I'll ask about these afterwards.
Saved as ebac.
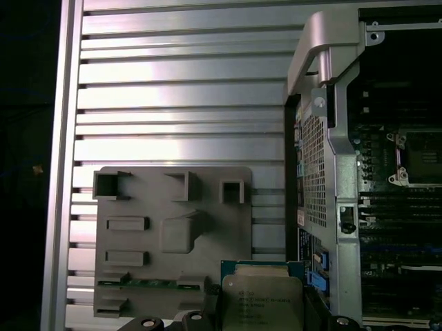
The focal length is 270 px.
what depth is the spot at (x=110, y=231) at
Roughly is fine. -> around 0.38 m
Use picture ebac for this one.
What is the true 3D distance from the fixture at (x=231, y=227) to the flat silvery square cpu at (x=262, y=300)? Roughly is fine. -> around 0.24 m
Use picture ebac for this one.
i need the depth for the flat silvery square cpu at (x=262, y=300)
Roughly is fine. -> around 0.13 m
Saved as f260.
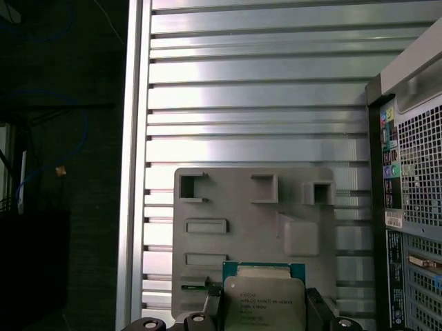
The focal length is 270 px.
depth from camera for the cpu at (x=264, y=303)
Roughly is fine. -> around 0.15 m
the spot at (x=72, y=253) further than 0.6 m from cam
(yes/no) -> yes
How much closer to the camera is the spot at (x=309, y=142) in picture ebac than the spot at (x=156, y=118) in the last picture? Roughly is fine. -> 0.12 m
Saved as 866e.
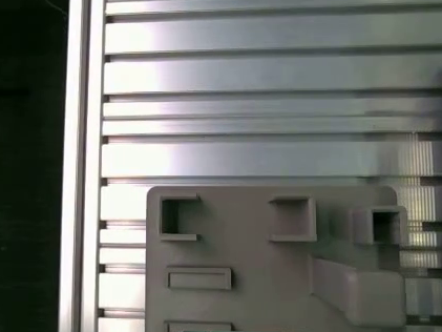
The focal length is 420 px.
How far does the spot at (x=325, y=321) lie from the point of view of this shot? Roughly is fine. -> around 0.37 m
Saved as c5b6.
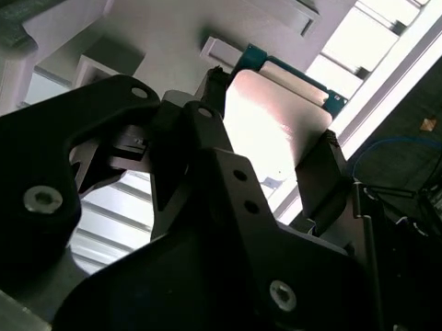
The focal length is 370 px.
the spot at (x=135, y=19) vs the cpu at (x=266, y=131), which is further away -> the spot at (x=135, y=19)
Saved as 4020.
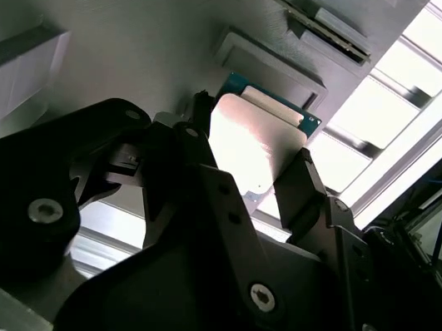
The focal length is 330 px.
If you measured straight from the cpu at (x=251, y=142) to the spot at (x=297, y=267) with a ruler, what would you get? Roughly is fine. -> around 0.07 m
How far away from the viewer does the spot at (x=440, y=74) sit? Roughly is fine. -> around 0.18 m
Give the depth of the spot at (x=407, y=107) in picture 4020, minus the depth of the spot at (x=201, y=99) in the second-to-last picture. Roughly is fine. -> 0.06 m
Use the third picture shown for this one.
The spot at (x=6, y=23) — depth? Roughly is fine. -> around 1.37 m
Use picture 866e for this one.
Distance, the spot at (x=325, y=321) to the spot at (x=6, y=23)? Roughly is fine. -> around 1.43 m
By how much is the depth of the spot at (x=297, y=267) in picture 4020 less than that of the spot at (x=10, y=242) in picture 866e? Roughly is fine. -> 1.19 m
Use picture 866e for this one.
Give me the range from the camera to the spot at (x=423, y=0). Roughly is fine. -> around 0.41 m
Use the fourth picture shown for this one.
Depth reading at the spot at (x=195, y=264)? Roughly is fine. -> around 0.07 m
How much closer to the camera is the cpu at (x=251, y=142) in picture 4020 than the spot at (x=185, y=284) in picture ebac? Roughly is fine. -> 0.20 m
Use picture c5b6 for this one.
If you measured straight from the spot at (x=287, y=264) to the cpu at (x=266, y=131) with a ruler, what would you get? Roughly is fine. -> around 0.08 m
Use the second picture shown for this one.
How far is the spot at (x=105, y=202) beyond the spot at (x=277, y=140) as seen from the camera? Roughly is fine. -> around 0.97 m
